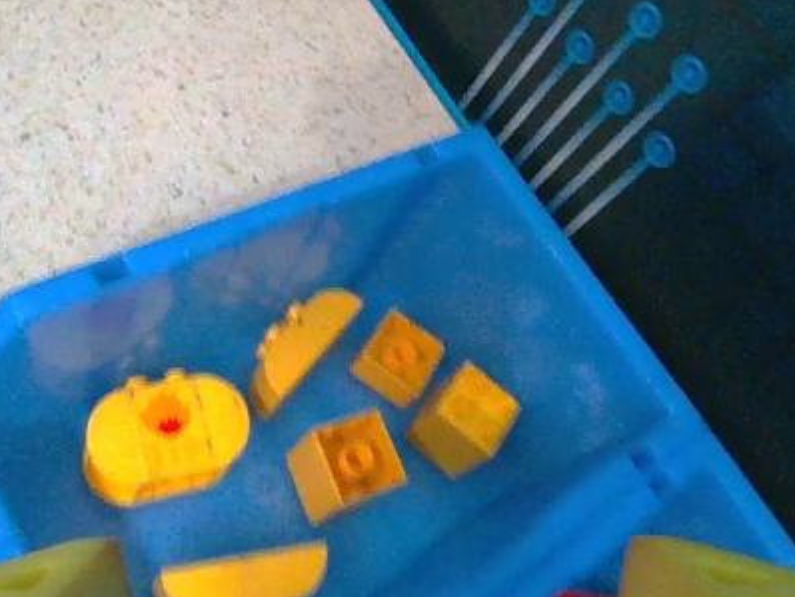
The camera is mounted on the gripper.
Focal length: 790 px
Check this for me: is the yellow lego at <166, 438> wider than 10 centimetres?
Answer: no
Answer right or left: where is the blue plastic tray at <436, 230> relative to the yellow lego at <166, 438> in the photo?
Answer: right
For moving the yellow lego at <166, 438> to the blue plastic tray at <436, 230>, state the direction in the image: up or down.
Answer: up
